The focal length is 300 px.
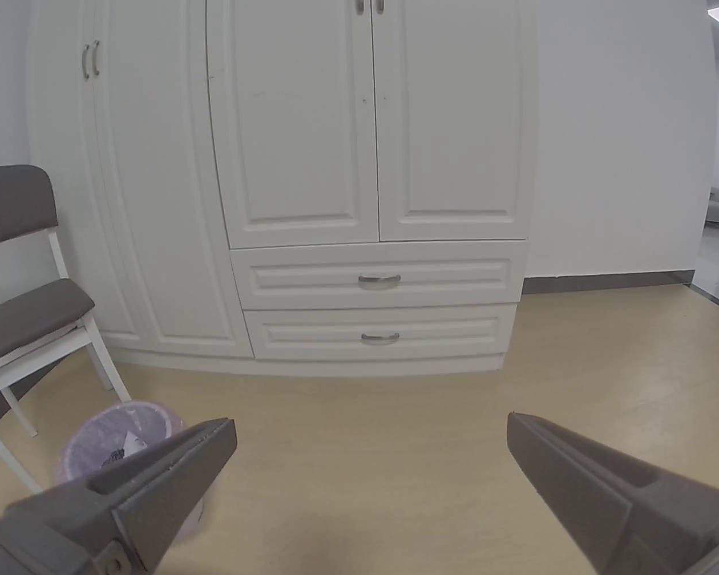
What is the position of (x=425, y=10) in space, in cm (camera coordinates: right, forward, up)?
(14.6, 48.9, 61.4)

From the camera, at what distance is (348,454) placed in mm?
671

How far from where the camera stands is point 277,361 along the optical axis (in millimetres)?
914

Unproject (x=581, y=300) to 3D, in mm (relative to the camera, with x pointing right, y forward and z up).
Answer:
(1118, 1268, -74)

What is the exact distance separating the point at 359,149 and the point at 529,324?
0.985 metres

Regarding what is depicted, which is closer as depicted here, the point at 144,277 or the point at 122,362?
the point at 144,277

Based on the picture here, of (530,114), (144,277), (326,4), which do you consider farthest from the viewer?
(144,277)

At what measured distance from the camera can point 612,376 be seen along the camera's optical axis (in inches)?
31.12

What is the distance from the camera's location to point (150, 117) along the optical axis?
23.72 inches

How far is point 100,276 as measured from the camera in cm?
81.2

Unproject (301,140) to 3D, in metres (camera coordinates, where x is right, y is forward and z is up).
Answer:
(-0.136, 0.630, 0.339)

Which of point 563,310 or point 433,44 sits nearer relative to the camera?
point 433,44

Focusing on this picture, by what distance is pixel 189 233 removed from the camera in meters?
0.737

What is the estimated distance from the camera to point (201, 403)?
82.9 cm

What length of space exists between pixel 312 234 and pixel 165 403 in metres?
0.719

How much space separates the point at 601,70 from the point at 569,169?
0.496m

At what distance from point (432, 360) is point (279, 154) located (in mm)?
720

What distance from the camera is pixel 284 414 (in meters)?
0.796

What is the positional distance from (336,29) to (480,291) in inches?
29.11

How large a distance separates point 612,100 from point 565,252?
0.755 meters

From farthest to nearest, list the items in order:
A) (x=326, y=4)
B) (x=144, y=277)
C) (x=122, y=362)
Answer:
(x=122, y=362)
(x=144, y=277)
(x=326, y=4)

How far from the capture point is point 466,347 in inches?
33.61

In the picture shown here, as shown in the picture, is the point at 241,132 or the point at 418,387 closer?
the point at 241,132
